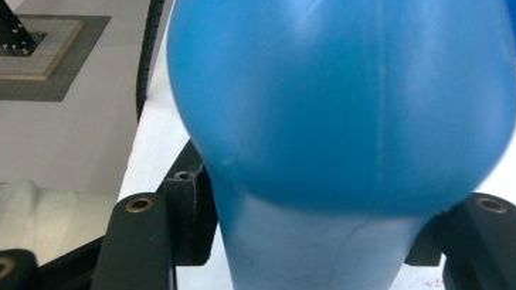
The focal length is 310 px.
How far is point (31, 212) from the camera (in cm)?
35.1
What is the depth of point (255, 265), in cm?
7.2
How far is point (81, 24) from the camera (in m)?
1.446
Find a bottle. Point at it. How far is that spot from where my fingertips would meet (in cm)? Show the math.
Where the fingertips would meet: pixel (290, 150), depth ≈ 11.2 cm
Bottle: pixel (342, 62), depth ≈ 4.3 cm
Ahead = object depth − fingertip depth = 4.3 − 11.2 = -6.9 cm
Right of the fingertips ≈ 0.2 cm
Down from the fingertips ≈ -1.6 cm
Distance = √(ahead² + right² + down²) = √((-6.9)² + 0.2² + (-1.6)²) = 7.1 cm
